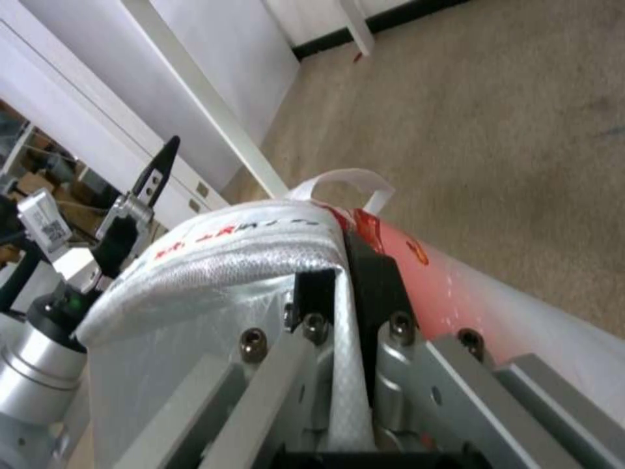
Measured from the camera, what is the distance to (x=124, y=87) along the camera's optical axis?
43.15 inches

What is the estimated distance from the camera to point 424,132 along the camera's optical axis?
0.786m

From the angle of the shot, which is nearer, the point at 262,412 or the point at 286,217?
the point at 262,412

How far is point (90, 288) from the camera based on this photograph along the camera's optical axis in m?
0.291

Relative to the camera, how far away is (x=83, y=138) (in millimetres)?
1033

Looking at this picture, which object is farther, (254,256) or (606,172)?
(606,172)

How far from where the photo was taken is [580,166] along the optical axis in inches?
20.59

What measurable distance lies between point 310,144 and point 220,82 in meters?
0.434

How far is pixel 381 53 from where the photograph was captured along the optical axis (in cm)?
104.7

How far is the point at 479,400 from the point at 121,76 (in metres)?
1.310

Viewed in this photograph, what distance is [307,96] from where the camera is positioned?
128.4 centimetres

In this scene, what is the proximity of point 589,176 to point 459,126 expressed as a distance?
268 millimetres

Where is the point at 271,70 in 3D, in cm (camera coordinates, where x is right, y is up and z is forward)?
(-17.8, 54.8, 137.2)

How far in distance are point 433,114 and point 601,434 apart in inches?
31.84

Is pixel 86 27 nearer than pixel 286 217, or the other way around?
pixel 286 217

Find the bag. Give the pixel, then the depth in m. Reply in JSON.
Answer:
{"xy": [248, 241], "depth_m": 0.133}

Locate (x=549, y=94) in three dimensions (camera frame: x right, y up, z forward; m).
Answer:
(0.463, 0.211, 0.610)

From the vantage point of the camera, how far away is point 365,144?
0.918 m
